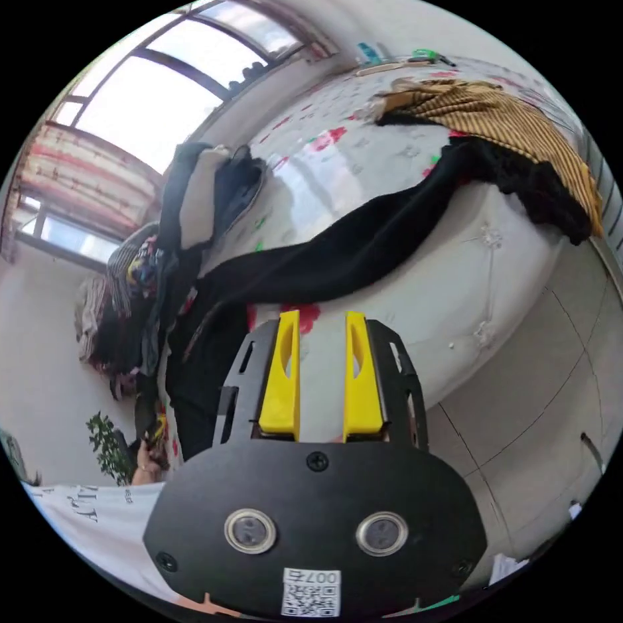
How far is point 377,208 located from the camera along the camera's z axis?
261 mm

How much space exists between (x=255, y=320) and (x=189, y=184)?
570 millimetres

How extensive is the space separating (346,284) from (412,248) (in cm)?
11.1

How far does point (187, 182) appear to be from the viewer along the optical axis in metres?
0.480

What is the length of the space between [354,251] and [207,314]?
469 mm

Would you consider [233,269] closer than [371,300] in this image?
No

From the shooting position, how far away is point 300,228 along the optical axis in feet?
1.271

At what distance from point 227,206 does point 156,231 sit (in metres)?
0.459

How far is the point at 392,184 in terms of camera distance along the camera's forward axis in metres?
0.278

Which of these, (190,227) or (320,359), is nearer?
(320,359)

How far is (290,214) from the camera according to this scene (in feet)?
1.399

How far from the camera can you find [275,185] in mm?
534

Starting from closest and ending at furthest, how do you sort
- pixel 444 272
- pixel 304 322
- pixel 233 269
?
pixel 444 272, pixel 304 322, pixel 233 269

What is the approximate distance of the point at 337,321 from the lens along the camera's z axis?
0.276 meters

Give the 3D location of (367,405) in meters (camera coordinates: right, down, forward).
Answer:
(0.022, 0.036, 0.065)

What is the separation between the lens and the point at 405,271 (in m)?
0.237

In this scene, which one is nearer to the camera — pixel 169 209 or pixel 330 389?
pixel 330 389

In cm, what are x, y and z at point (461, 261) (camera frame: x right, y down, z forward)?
(19.5, -6.7, 19.3)

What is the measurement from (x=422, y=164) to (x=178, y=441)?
1.141 metres

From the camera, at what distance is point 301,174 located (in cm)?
46.2

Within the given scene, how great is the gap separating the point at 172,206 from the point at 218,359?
1.917 feet

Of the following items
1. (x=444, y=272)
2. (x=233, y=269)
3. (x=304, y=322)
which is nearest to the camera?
(x=444, y=272)

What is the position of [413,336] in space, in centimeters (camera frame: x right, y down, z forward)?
(12.6, 3.0, 21.1)
